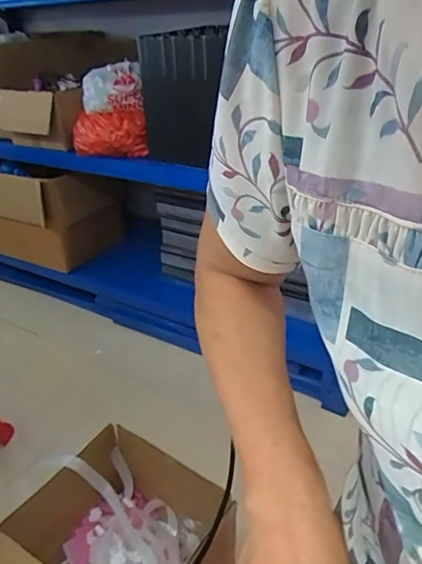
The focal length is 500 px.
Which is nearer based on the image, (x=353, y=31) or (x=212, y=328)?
(x=353, y=31)

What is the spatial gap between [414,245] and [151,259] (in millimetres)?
1735

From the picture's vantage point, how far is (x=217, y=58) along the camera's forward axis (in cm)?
129.0

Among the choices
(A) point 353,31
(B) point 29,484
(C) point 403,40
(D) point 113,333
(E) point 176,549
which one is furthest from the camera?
(D) point 113,333

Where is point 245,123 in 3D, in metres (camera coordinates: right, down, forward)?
(0.021, -0.096, 0.294)

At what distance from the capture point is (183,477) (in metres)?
0.88

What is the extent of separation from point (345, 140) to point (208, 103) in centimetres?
115.8

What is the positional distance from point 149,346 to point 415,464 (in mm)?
1629

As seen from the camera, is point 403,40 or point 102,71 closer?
point 403,40

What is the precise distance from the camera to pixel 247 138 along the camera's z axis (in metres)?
0.30

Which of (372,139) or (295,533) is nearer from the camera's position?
(372,139)

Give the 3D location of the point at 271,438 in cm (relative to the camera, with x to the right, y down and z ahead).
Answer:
(4.2, 10.9, 35.9)

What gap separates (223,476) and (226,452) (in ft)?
0.29

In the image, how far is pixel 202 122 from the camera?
52.43 inches

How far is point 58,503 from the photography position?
881mm

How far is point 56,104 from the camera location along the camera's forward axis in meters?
1.58

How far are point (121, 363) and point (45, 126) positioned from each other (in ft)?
2.82

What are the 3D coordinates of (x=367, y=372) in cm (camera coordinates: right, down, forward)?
(7.6, 4.4, 24.8)

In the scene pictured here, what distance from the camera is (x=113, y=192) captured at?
193.9cm

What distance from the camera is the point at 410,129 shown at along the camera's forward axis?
0.650 ft

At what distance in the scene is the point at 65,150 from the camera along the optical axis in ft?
5.31

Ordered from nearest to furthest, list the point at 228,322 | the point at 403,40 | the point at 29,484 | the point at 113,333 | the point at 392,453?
the point at 403,40 < the point at 392,453 < the point at 228,322 < the point at 29,484 < the point at 113,333

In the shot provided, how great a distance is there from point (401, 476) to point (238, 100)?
0.729 feet
